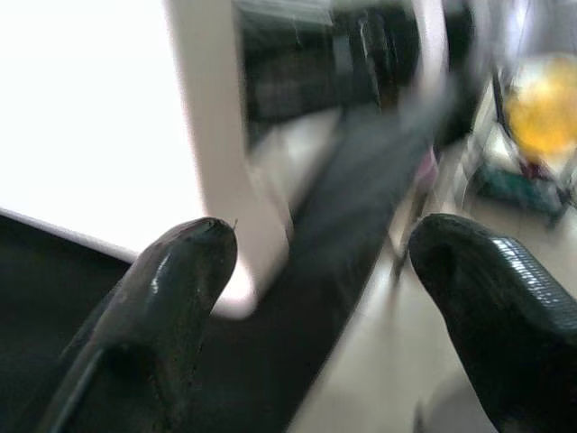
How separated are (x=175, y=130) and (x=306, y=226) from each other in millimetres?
139

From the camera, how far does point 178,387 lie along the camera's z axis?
2.63 inches

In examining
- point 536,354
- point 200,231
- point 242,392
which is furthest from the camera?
point 242,392

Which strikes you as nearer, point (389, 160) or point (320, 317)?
point (320, 317)

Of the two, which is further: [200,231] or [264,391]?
[264,391]

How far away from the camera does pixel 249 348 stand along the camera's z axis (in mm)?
183

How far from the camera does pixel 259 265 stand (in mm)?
202

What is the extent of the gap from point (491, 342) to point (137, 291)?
0.213 ft

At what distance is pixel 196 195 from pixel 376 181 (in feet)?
0.623

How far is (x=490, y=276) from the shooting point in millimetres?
68

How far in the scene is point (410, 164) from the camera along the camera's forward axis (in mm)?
337

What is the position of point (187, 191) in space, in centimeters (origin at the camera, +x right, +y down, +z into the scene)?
(-4.4, -1.0, 15.2)

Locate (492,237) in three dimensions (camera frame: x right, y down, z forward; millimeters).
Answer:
(41, 4, 74)

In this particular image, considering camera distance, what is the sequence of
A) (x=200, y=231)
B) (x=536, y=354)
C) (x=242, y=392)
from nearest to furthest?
(x=536, y=354), (x=200, y=231), (x=242, y=392)

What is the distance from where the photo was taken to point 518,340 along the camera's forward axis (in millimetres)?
61

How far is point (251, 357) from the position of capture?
18.0 cm

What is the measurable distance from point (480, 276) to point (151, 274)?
0.204ft

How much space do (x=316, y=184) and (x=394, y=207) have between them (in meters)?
0.063

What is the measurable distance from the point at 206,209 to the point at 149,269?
0.091 metres

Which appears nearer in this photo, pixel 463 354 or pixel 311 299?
pixel 463 354

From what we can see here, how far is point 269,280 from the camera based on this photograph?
0.697 feet

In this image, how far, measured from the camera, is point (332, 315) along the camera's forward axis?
20.3cm

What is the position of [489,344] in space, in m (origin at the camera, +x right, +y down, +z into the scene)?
(0.037, 0.024, 0.069)
